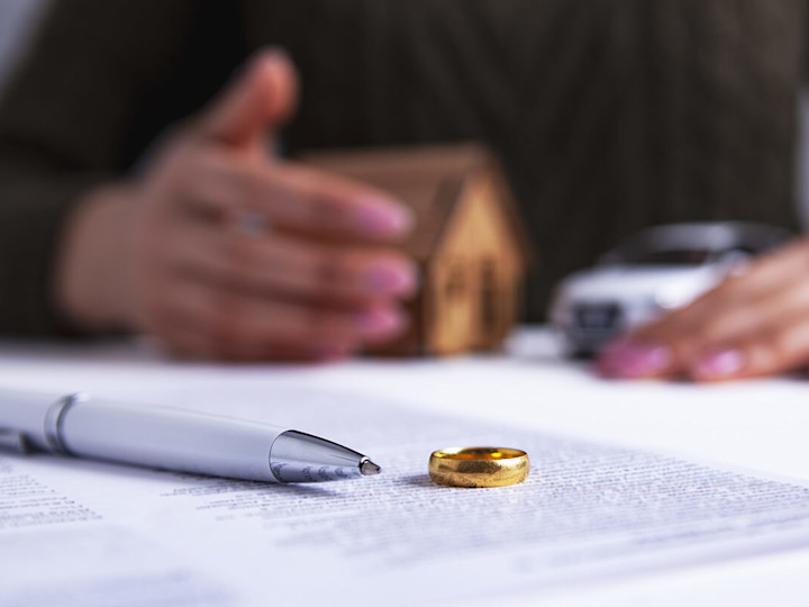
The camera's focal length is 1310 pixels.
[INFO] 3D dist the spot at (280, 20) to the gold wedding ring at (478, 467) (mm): 403
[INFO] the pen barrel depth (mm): 284
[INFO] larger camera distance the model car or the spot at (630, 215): spot at (630, 215)
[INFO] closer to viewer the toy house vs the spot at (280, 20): toy house
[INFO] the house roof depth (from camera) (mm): 478
